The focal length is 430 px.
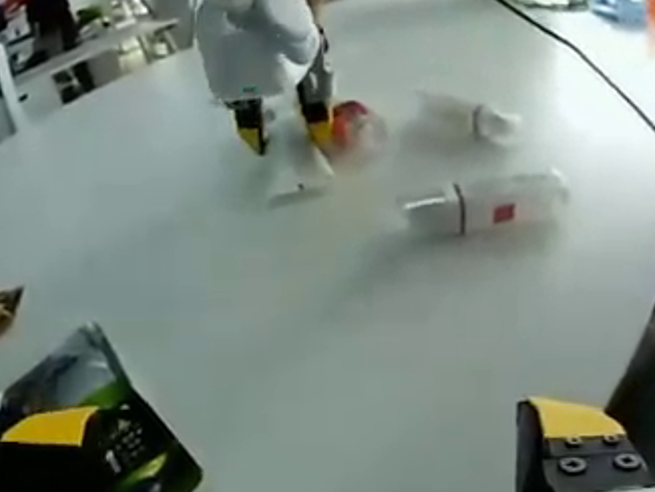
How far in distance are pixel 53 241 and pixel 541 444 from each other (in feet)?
1.447

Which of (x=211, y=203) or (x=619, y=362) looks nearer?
(x=619, y=362)

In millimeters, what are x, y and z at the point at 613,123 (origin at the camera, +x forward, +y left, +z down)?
(362, -304, -123)

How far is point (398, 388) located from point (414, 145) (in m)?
0.249

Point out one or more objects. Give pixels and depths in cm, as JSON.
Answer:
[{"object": "white tube", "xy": [298, 169], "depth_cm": 38.1}, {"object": "banded bottle", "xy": [483, 205], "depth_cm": 26.4}]

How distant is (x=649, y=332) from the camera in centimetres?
18.6

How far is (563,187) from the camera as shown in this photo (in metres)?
0.259

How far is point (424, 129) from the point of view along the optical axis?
16.06 inches

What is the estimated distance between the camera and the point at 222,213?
13.89 inches

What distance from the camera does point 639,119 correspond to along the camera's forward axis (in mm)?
360

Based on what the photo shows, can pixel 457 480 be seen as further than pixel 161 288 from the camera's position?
No

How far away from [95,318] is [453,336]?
24.3cm

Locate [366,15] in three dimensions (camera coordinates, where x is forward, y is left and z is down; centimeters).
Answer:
(95.7, -10.2, -57.8)

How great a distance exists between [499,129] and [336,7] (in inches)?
39.53

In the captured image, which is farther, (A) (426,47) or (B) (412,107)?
(A) (426,47)

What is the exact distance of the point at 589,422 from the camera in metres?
0.089

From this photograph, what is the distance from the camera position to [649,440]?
0.468 feet

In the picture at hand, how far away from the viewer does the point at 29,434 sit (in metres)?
0.079
